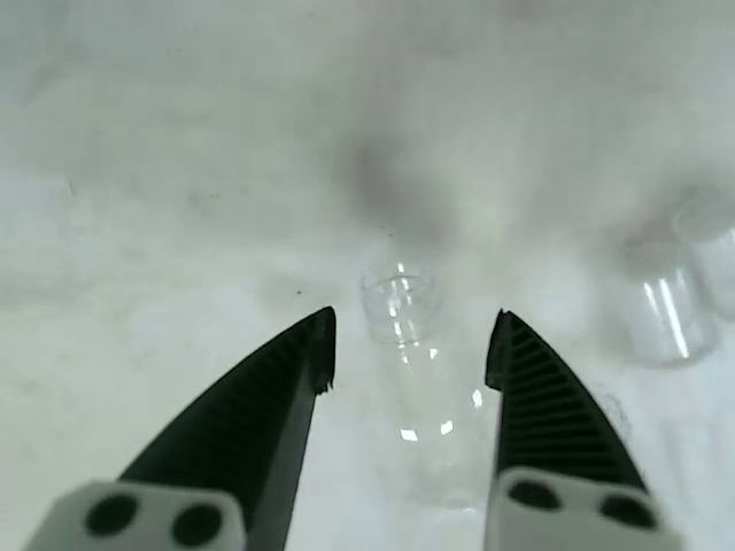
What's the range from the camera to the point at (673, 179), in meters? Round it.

0.13

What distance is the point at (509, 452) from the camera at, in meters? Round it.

0.08

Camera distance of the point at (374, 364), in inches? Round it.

6

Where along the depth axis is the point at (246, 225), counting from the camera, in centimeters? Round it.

15

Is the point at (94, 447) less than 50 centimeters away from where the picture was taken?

yes

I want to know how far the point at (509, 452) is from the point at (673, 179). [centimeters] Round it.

8

